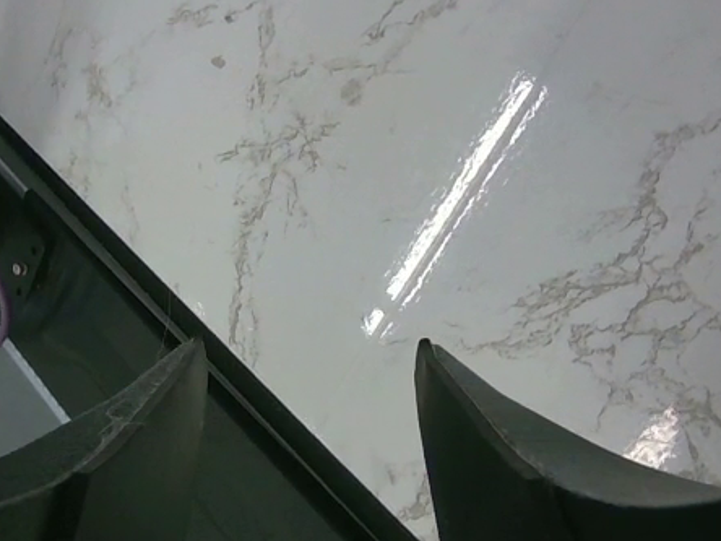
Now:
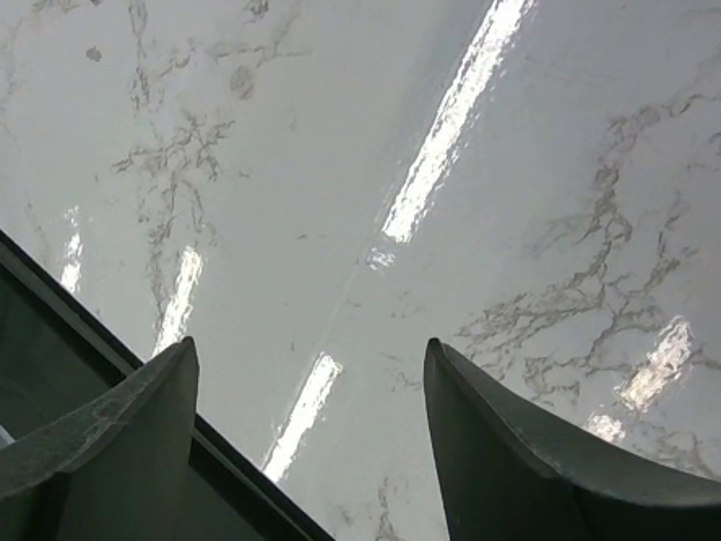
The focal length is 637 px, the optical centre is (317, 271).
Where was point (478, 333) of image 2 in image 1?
[532, 304]
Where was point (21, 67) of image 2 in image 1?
[146, 69]
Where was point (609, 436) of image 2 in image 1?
[638, 390]
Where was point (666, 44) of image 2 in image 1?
[702, 80]
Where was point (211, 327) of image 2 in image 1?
[287, 299]
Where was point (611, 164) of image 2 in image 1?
[654, 168]
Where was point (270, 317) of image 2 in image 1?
[346, 290]
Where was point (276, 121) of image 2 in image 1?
[377, 124]
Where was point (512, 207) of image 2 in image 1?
[571, 199]
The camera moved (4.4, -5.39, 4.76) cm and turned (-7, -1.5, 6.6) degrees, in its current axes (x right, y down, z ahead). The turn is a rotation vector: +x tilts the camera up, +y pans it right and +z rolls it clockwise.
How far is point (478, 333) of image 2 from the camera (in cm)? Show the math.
Same point in image 1: (532, 304)
Lens distortion: small
With the camera's turn undone = (532, 304) rotated by (7, 1.5, -6.6) degrees = (549, 200)
Parallax in y = 200 - 333 = -133 px
Pixels from centre = 200 - 271 = -71 px
Depth = (focal length * move down - pixels from centre * move ahead) / parallax = (637 * (-5.39) - (-71) * 4.76) / (-133) = (-3433.43 - (-337.96)) / (-133) = -3095.47 / (-133) = 23.3 cm
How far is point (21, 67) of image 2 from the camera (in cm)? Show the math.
Same point in image 1: (146, 69)
Lens distortion: small
With the camera's turn undone = (146, 69) rotated by (7, 1.5, -6.6) degrees = (129, 3)
Parallax in x = 129 - 21 = 108 px
Pixels from centre = 129 - 317 = -188 px
Depth = (focal length * move right - pixels from centre * move ahead) / parallax = (637 * 4.4 - (-188) * 4.76) / 108 = (2802.8 - (-894.88)) / 108 = 3697.68 / 108 = 34.2 cm
